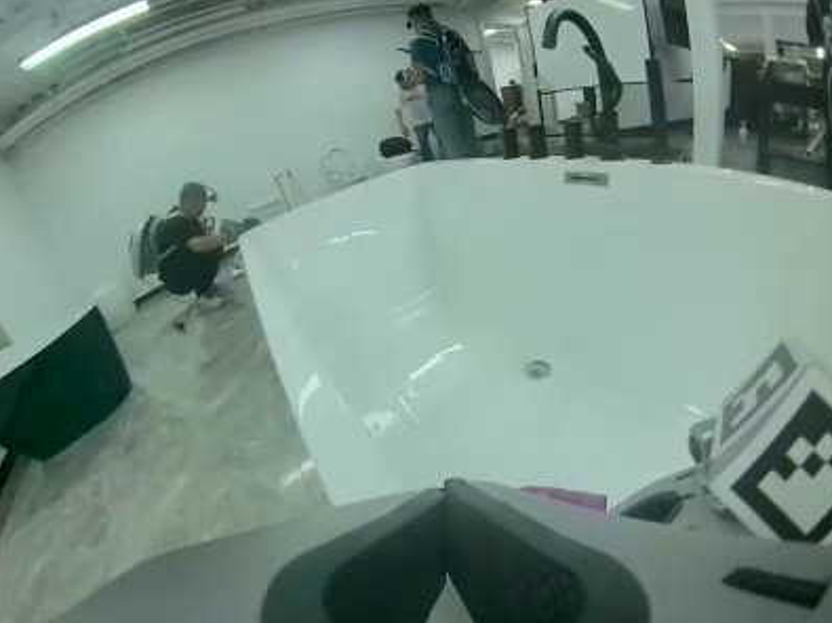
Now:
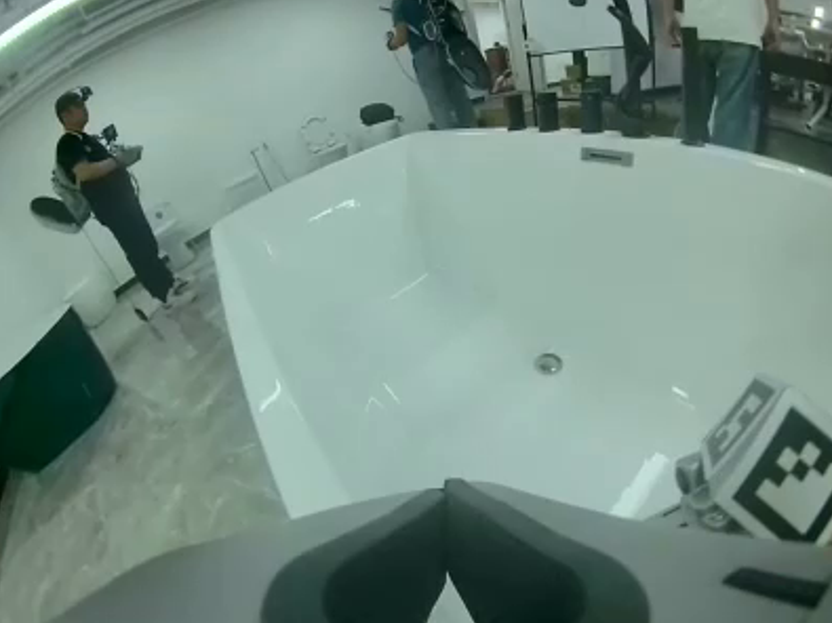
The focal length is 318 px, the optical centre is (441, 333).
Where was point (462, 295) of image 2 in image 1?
[463, 310]
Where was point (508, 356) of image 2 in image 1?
[502, 364]
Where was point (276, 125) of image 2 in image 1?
[301, 153]
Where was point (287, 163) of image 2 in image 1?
[308, 189]
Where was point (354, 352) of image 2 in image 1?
[360, 357]
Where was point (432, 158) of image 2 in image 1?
[439, 185]
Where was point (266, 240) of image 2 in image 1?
[287, 252]
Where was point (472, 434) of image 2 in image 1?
[463, 430]
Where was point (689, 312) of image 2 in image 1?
[667, 317]
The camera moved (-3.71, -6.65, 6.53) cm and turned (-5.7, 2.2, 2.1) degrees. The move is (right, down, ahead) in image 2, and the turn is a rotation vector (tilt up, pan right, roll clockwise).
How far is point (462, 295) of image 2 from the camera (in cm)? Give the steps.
In image 1: (463, 310)
Lens distortion: small
With the camera's turn undone = (463, 310) rotated by (5.7, -2.2, -2.1) degrees = (449, 277)
Disparity in y = 277 - 295 = -18 px
Pixels from centre = 277 - 333 = -56 px
Depth = (focal length * move down - pixels from centre * move ahead) / disparity = (318 * (-6.65) - (-56) * 6.53) / (-18) = (-2114.7 - (-365.68)) / (-18) = -1749.02 / (-18) = 97.2 cm
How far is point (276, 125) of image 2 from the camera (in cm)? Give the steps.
In image 1: (301, 153)
Lens distortion: too large to triangulate
Estimated depth: about 302.0 cm
